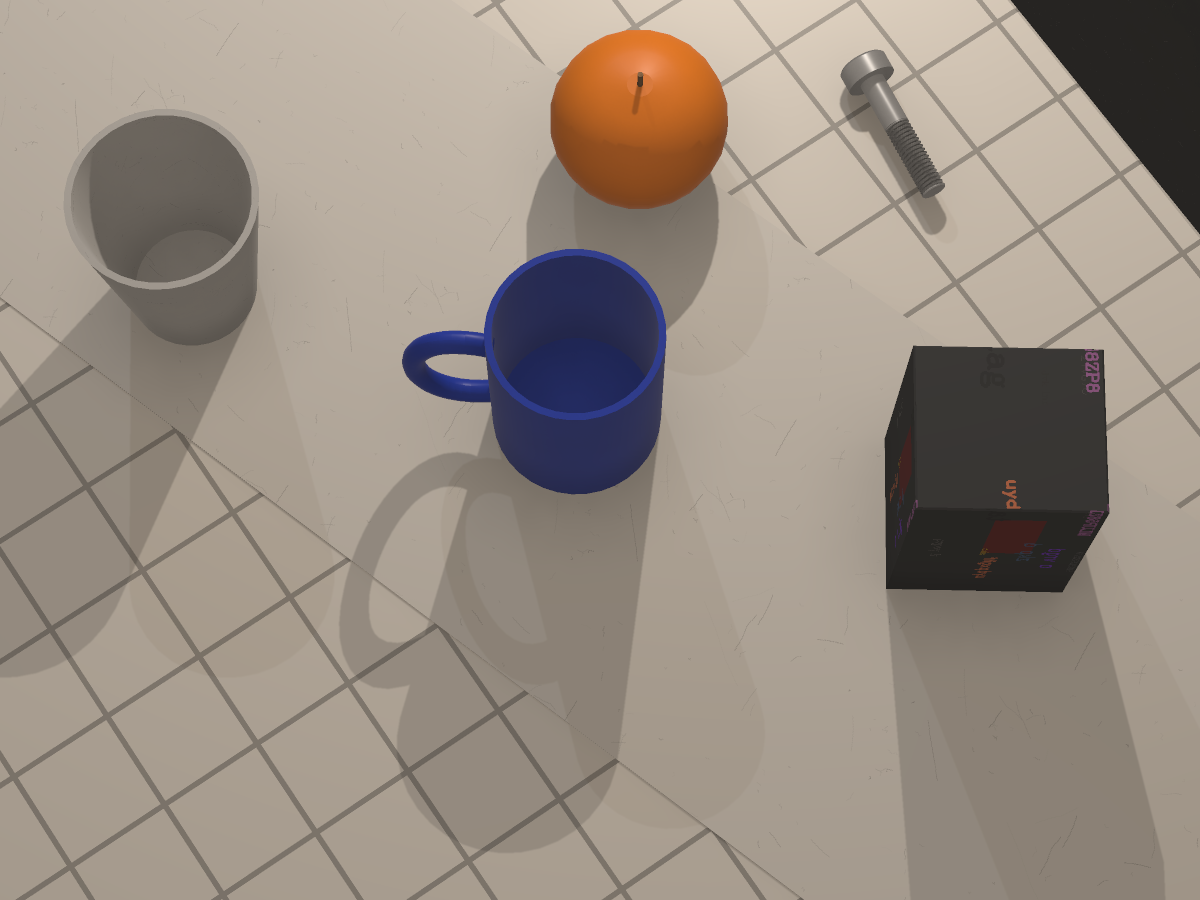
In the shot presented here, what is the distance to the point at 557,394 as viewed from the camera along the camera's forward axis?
127.4cm

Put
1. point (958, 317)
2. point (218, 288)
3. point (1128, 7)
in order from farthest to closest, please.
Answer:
point (1128, 7)
point (958, 317)
point (218, 288)

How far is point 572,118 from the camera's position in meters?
1.254

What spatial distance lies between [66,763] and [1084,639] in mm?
441

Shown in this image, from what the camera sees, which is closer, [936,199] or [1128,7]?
[936,199]

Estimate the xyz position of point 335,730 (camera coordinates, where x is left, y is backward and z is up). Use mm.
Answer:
(113, -1233, -120)

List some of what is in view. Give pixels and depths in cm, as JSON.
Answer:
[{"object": "mug", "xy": [563, 362], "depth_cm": 127.9}, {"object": "box", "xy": [995, 468], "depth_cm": 114.0}]

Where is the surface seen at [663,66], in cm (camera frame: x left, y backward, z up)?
(-2.8, -124.9, 16.7)

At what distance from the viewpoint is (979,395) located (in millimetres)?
1149

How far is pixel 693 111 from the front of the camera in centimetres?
124.8

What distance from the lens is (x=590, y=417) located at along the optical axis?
45.92 inches

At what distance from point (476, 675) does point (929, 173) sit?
30.5 cm

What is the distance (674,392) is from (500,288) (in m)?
0.128

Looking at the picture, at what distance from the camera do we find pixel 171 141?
1228mm

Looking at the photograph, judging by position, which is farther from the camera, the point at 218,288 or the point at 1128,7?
the point at 1128,7

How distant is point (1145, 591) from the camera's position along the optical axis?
125.1cm

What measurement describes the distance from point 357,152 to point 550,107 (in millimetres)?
98

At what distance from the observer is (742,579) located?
1253 mm
